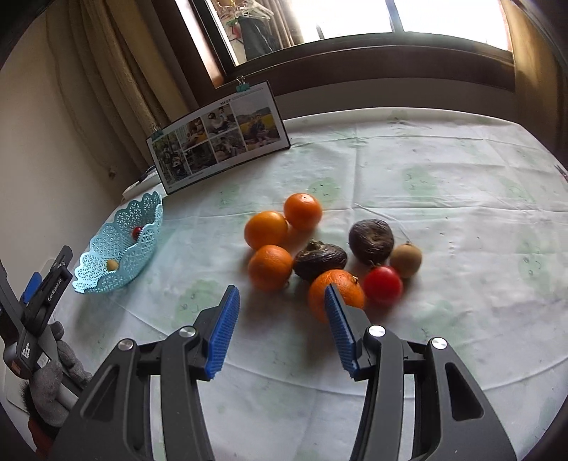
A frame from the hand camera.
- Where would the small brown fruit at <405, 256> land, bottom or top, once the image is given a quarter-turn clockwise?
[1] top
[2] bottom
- 2
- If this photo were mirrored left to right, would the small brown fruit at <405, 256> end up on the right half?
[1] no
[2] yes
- 1
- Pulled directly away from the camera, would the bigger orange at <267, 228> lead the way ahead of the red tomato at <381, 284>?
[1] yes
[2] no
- 1
